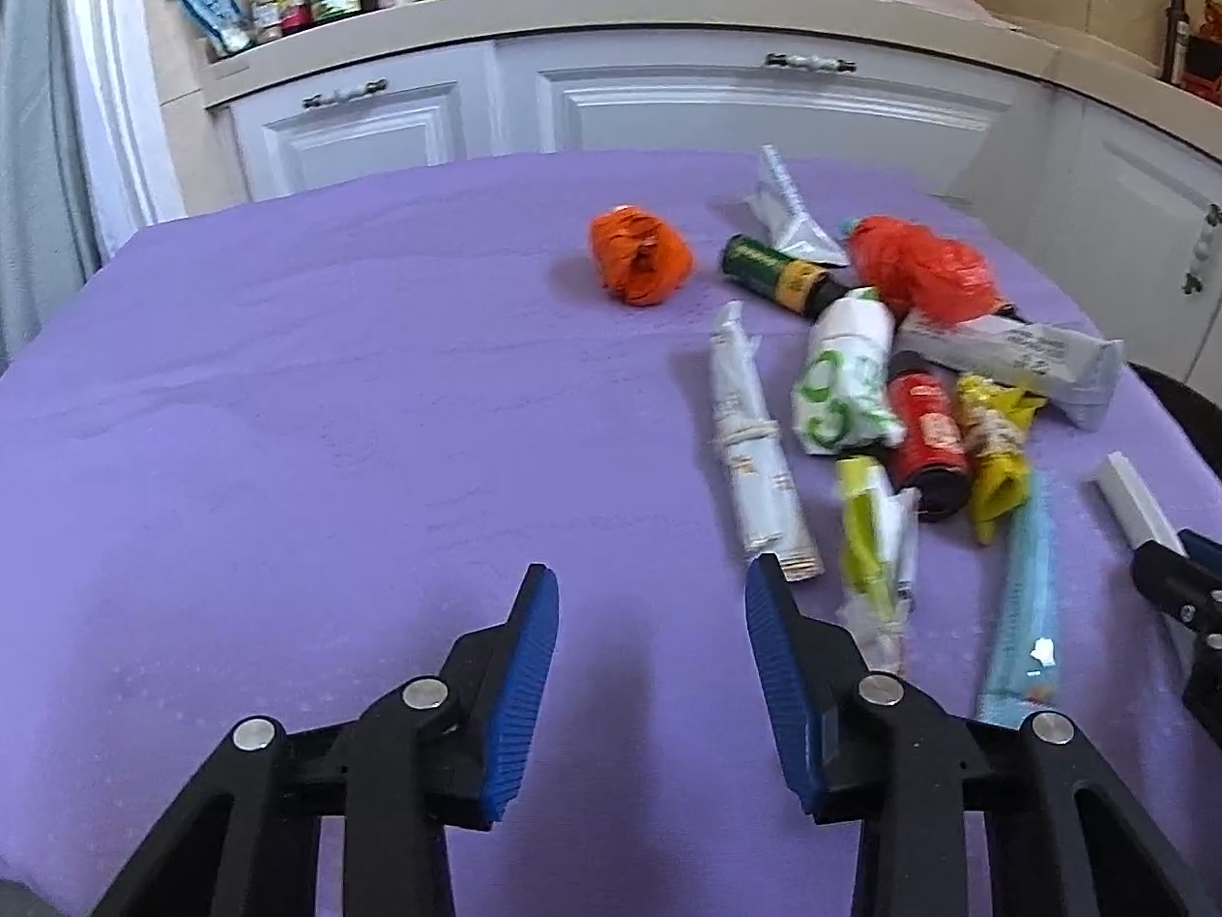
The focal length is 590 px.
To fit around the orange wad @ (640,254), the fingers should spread 42 mm.
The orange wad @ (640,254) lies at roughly 261 mm from the camera.
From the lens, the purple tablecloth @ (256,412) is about 213 mm away.
